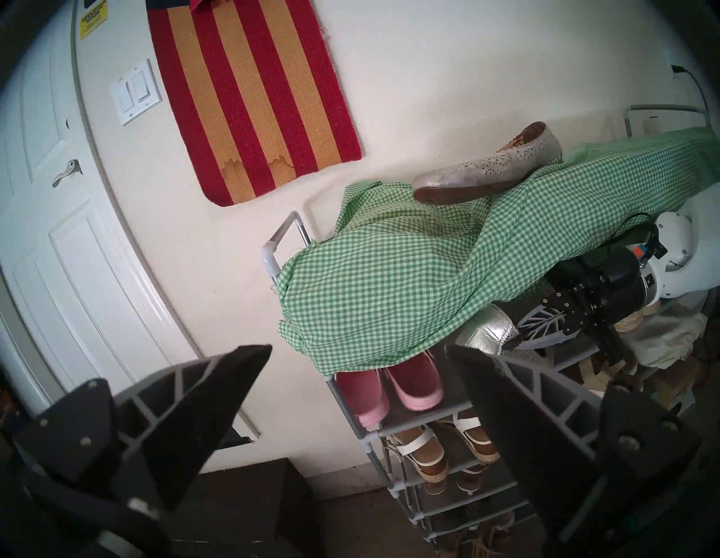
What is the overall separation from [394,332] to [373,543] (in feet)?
3.252

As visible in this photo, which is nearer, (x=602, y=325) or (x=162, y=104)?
(x=602, y=325)

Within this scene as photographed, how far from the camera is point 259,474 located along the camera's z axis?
824 mm

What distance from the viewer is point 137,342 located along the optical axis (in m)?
0.759

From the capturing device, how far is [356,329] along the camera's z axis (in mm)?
297

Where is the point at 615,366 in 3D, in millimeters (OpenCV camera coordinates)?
(522, 181, 461)

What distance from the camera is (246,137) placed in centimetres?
53.5

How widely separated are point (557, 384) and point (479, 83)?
66.9 cm

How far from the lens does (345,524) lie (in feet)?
2.897

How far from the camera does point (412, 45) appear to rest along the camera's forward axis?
495 mm

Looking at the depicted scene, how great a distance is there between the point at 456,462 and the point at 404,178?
0.592 meters

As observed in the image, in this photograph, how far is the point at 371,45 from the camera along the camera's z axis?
0.493m

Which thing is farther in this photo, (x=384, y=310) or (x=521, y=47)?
(x=521, y=47)

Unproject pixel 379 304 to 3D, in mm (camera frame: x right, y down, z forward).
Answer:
(23, 29, 289)

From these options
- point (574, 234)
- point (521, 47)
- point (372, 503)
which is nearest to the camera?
point (574, 234)

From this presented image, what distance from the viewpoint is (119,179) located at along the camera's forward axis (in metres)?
0.544

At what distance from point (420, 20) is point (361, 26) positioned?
0.123 m

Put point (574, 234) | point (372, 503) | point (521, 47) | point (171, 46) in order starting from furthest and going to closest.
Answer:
point (372, 503) → point (521, 47) → point (171, 46) → point (574, 234)

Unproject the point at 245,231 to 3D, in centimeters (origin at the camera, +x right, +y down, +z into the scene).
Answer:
(-25.5, -10.4, 60.5)

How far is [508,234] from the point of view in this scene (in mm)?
262

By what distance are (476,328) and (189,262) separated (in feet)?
2.066

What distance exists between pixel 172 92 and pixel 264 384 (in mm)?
745
